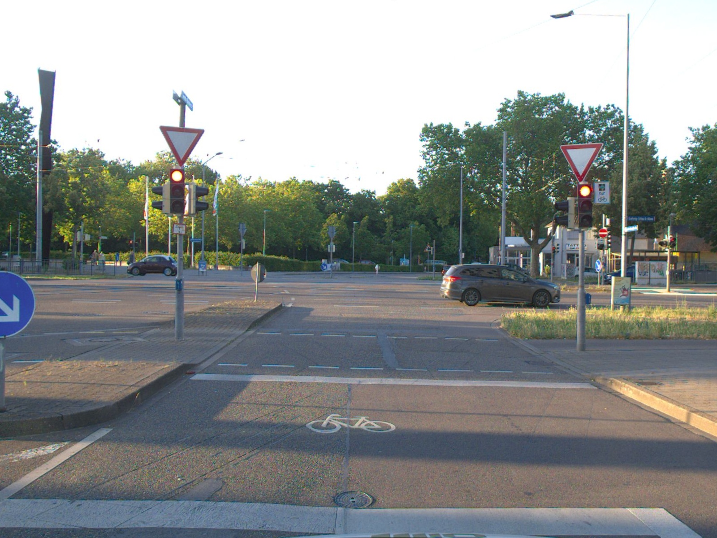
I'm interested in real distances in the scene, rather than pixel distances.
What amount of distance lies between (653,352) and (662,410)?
5.46 m

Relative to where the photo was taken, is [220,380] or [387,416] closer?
[387,416]

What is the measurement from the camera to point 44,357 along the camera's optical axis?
11.9 m

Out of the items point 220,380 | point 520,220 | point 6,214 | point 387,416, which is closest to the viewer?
point 387,416

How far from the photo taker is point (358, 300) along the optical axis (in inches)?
1084

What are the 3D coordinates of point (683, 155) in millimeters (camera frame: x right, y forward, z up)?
(31574, 68990, 10470)

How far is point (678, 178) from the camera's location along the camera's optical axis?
67.9 metres

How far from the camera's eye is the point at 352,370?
11.0m

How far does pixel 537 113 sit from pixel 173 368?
2380 inches

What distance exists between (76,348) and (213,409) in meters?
6.27

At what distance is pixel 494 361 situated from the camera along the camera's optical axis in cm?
1255

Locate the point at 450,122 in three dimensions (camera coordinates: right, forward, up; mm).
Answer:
(8690, 68285, 13266)

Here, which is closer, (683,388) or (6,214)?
(683,388)

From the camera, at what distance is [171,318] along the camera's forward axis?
19427 mm

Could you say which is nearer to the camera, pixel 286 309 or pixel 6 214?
pixel 286 309

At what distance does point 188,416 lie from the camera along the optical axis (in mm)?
7457

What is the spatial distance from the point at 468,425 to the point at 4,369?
23.6 ft

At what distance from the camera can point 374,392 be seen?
9.15 metres

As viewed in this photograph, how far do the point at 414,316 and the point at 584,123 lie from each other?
5133cm

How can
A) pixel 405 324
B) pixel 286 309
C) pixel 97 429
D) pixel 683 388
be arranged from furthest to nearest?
pixel 286 309, pixel 405 324, pixel 683 388, pixel 97 429

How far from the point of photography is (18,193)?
230 feet

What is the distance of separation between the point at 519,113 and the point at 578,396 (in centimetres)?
5677

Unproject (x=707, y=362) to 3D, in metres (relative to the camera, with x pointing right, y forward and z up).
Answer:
(5.76, 11.70, -1.46)
